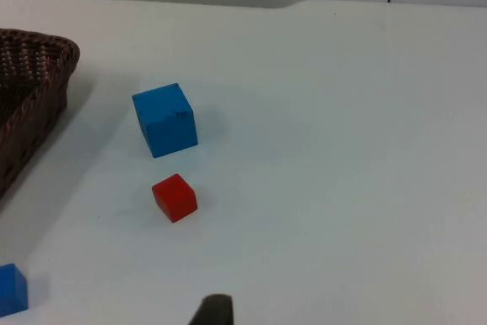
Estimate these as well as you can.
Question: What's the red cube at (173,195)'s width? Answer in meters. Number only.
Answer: 0.033

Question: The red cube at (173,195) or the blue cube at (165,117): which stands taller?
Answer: blue cube

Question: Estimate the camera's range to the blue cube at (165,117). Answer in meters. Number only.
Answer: 0.496

